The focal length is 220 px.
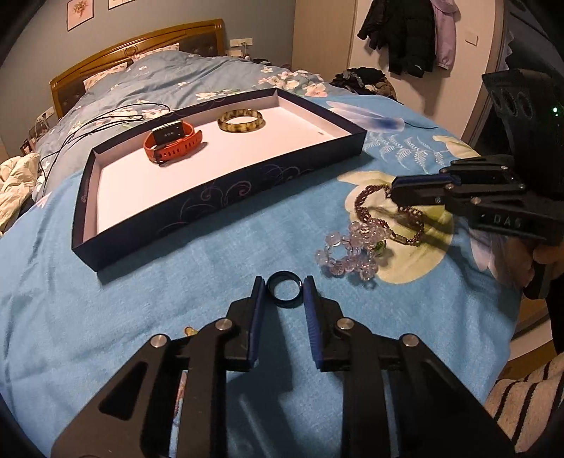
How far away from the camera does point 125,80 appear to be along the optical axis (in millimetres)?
911

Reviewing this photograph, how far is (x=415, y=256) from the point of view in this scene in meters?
0.15

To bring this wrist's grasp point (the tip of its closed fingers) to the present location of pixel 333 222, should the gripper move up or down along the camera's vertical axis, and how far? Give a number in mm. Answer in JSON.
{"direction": "up", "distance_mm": 39}

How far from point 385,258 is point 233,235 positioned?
112mm

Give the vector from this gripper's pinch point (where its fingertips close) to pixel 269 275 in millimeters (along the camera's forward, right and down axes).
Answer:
(4, -9, -5)

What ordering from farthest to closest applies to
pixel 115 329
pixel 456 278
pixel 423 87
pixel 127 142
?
pixel 423 87
pixel 127 142
pixel 456 278
pixel 115 329

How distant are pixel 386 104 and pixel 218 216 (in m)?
0.45

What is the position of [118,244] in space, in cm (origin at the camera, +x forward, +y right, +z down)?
(12.4, -11.9, 1.2)

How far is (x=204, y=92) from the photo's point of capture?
741 mm

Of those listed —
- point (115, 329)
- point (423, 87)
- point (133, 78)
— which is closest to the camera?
point (115, 329)

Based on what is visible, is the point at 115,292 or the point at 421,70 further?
the point at 421,70

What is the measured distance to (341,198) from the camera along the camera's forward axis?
183mm

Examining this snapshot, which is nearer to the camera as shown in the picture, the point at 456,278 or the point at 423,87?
the point at 456,278

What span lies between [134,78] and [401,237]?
1.64m

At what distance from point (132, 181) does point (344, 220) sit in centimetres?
21.6

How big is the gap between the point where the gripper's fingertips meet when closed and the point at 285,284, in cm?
0.2

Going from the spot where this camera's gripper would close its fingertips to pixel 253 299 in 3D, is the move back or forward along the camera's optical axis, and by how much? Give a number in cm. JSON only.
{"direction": "back", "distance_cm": 3.3}

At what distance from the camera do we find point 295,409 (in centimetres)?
8.3

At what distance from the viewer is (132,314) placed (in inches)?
4.23

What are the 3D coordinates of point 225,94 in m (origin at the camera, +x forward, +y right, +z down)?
(0.688, -0.221, -0.504)

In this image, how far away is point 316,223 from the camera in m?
0.16

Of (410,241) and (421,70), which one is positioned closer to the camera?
(410,241)

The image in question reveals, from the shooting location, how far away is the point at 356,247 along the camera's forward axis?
5.11 inches

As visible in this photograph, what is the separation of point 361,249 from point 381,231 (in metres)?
0.02

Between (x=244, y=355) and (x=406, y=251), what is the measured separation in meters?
0.14

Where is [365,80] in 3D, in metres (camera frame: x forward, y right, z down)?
(1.270, 0.619, -1.109)

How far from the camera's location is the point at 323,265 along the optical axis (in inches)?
5.54
